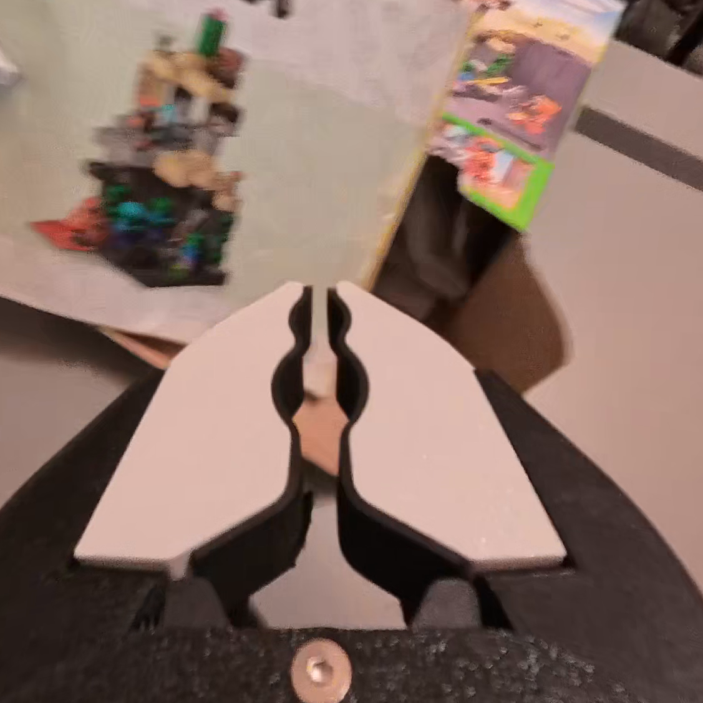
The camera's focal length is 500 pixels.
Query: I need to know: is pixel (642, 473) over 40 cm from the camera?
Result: No
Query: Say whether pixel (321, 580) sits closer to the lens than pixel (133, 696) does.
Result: No
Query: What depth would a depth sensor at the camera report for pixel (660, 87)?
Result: 47.9 cm
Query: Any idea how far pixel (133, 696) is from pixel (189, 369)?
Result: 5.5 cm
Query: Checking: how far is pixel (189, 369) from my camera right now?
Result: 9.4 cm
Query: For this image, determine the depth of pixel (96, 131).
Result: 18.1 cm
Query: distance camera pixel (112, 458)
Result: 7.6 cm
